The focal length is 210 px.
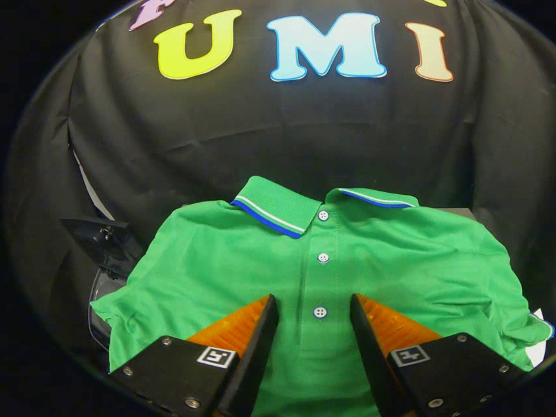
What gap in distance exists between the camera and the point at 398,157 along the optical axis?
64.7cm

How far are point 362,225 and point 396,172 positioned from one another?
0.630 metres

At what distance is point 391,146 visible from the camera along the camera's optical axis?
625 millimetres

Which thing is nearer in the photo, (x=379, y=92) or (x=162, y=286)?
(x=162, y=286)

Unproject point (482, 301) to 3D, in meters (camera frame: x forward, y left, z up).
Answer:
(0.094, -0.156, -0.087)

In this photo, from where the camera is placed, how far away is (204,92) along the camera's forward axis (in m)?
0.581

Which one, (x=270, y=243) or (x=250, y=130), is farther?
(x=250, y=130)

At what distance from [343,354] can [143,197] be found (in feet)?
3.010

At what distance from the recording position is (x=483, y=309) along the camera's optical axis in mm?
90

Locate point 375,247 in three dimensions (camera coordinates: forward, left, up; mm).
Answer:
(173, -85, -40)

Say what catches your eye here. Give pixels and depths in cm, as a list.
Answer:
- black cloth wall (313, 131): 64.1 cm

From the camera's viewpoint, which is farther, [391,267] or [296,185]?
[296,185]

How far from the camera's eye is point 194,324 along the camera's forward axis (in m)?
0.141

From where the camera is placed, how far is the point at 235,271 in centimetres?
18.1

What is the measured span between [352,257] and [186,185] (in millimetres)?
749

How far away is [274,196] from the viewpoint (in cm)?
21.6

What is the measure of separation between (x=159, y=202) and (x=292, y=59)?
30.31 inches

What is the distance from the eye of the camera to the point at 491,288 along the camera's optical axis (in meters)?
0.099
